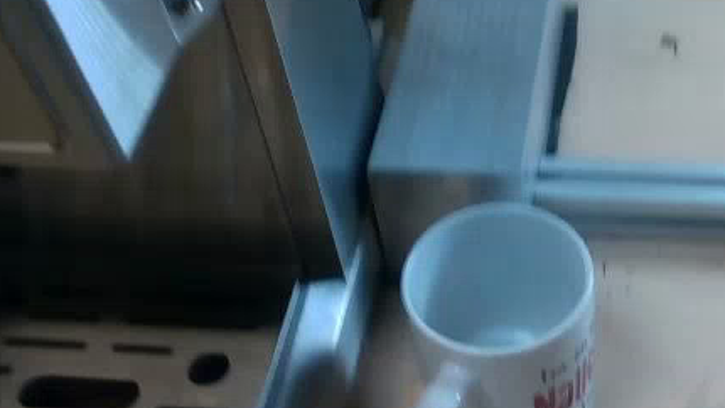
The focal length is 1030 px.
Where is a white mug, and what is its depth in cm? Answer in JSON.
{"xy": [496, 280], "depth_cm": 48.1}
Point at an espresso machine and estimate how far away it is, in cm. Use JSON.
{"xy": [147, 96], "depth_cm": 30.3}
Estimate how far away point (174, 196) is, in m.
0.469
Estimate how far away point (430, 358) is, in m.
0.430
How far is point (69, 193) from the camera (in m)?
0.478
